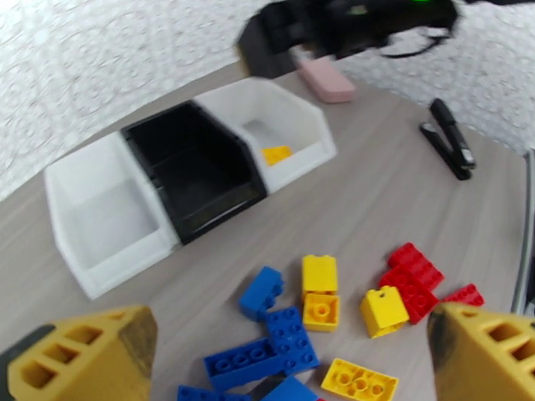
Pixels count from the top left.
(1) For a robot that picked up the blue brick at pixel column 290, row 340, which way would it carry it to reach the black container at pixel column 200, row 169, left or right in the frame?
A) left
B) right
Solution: A
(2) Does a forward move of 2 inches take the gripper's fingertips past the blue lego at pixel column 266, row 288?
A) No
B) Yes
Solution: A
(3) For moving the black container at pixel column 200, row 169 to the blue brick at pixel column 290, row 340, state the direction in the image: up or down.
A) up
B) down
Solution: B
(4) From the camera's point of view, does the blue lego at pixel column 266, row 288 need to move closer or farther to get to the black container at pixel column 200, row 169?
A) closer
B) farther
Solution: B
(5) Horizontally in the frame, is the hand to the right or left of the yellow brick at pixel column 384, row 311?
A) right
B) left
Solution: B
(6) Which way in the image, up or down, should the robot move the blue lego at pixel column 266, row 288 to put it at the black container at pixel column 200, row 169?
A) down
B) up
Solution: B
